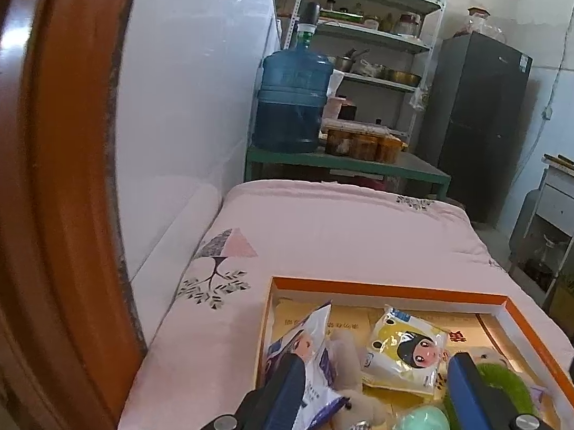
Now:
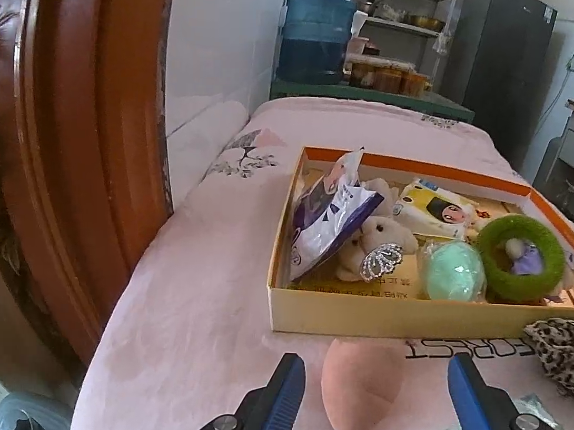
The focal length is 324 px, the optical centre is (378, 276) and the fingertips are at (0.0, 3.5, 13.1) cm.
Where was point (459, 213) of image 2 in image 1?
[431, 349]
